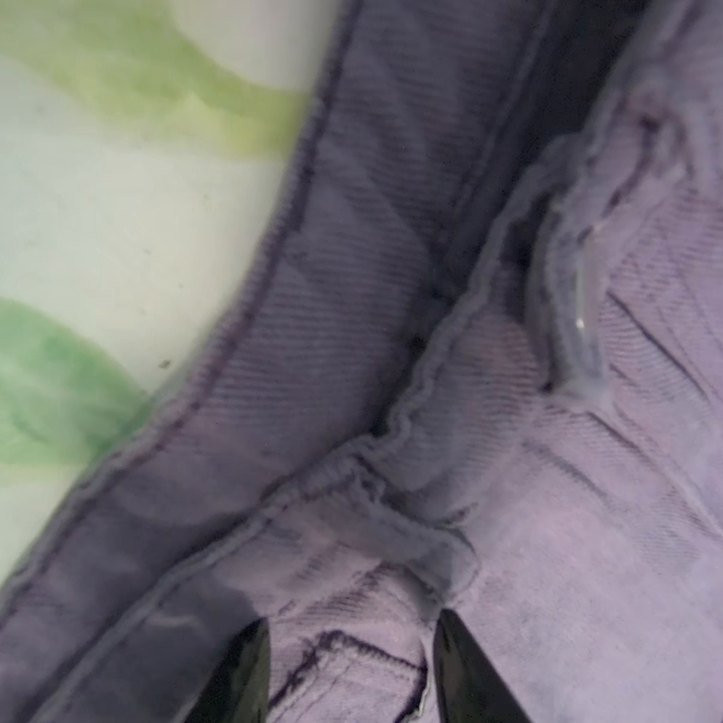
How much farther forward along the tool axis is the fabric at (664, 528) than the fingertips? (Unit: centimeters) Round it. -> 3
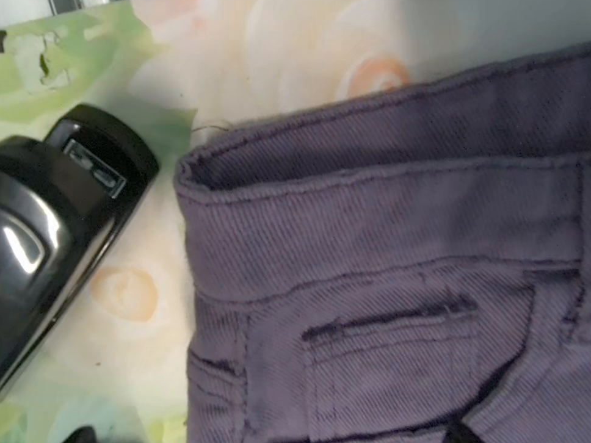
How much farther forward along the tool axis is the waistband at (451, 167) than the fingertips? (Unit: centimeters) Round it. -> 5
